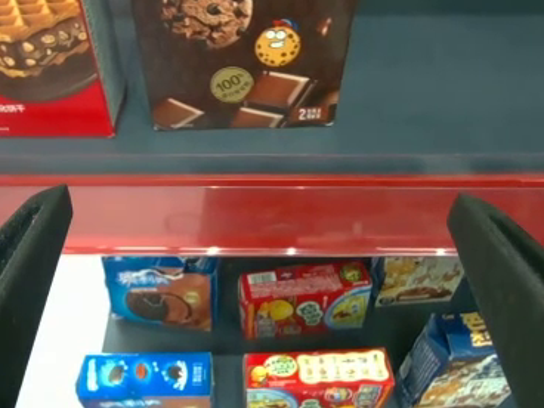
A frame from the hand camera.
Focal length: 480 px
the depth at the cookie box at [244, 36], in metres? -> Roughly 0.206 metres from the viewpoint.
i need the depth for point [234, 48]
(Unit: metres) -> Around 0.210 metres.
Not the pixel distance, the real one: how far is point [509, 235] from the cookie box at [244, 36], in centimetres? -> 13.7 centimetres or so.
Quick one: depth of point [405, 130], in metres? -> I'd estimate 0.245 metres.
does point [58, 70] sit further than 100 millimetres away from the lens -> Yep.
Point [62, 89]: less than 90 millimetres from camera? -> Nope.
